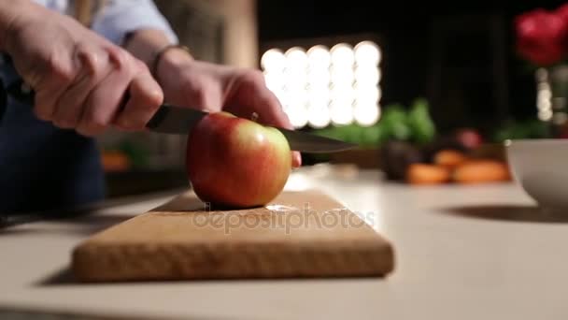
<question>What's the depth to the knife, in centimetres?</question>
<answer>Approximately 67.1 cm.</answer>
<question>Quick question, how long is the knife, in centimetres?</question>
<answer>Approximately 28.4 cm.</answer>
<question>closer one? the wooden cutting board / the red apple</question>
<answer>The wooden cutting board.</answer>
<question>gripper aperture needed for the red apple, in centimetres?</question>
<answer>Approximately 7.7 cm.</answer>
